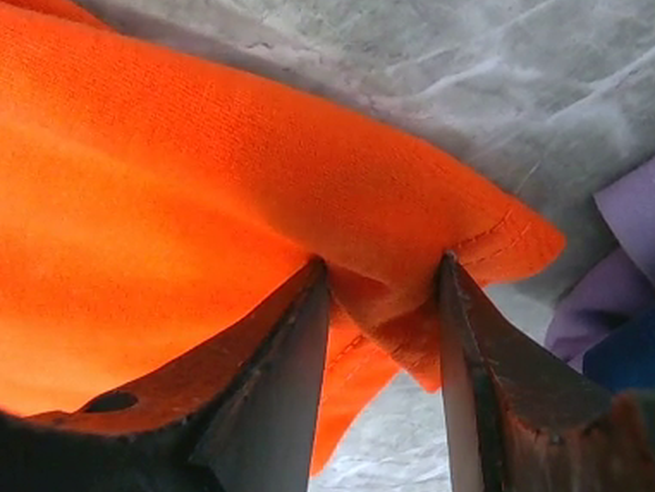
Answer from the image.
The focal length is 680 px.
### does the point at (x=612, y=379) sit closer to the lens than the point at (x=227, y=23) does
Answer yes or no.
no

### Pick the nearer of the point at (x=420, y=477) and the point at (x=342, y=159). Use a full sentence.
Of the point at (x=342, y=159) and the point at (x=420, y=477), the one nearer the lens is the point at (x=342, y=159).

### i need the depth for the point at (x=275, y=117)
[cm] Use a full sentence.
The point at (x=275, y=117) appears at a camera distance of 11.9 cm.

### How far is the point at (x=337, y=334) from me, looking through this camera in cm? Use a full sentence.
The camera is separated from the point at (x=337, y=334) by 16.5 cm.

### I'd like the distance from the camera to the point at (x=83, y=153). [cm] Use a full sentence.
Relative to the camera, the point at (x=83, y=153) sits at a depth of 12.3 cm.

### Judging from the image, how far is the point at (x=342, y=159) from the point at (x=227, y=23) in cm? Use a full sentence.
The distance separating the point at (x=342, y=159) and the point at (x=227, y=23) is roughly 3.3 cm.

